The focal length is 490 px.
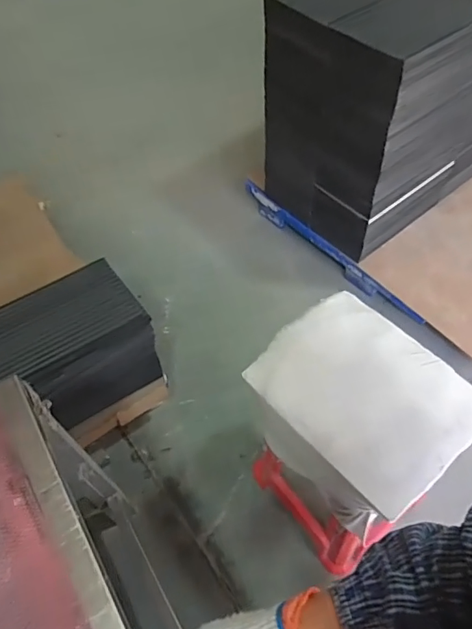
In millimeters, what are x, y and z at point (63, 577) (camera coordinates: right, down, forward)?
(-212, 325, 604)

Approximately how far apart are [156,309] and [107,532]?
76.9cm

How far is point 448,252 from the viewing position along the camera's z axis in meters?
1.667

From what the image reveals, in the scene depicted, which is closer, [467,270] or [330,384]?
[330,384]

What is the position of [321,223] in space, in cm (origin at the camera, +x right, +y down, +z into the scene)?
(30.9, -32.6, 173.3)

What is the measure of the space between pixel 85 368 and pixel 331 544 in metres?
0.738

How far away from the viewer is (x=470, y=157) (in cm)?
161.4

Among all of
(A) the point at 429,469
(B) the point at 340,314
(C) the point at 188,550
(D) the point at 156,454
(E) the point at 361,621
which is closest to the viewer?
(E) the point at 361,621

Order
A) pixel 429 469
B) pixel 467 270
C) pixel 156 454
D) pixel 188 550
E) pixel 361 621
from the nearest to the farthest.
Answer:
pixel 361 621
pixel 429 469
pixel 188 550
pixel 156 454
pixel 467 270

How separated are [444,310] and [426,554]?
1.423 m

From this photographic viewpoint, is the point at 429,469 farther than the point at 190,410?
No

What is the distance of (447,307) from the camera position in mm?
1643

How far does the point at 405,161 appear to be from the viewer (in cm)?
137.5

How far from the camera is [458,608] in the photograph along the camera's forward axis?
1.081ft

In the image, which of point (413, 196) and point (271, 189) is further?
point (271, 189)

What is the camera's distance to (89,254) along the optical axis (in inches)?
79.22

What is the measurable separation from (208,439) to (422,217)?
1059mm

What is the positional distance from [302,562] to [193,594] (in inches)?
11.96

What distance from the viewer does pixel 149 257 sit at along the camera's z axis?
1951 mm

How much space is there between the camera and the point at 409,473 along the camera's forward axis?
0.844 meters

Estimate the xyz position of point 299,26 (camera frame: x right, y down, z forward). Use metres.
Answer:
(0.169, -0.758, 1.294)

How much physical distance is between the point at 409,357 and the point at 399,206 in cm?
76.4

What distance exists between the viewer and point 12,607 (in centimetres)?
59.4
